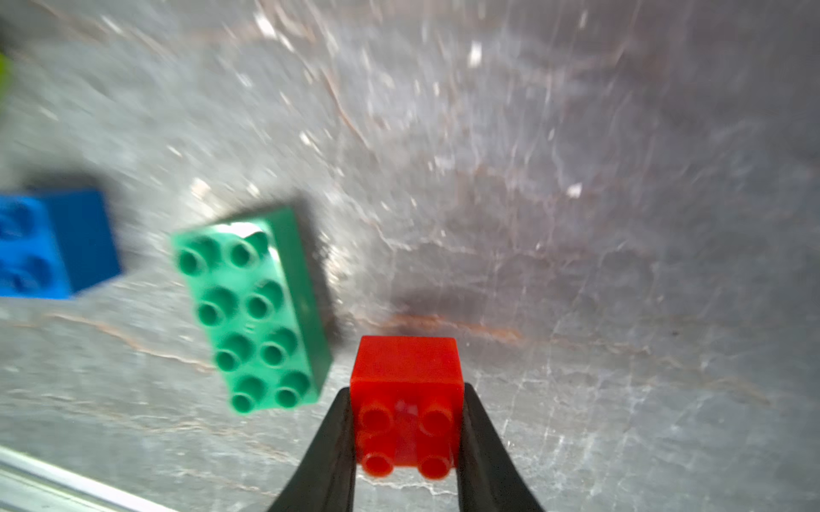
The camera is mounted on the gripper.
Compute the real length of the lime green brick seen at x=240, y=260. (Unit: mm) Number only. 59
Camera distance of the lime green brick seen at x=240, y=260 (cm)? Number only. 8.6
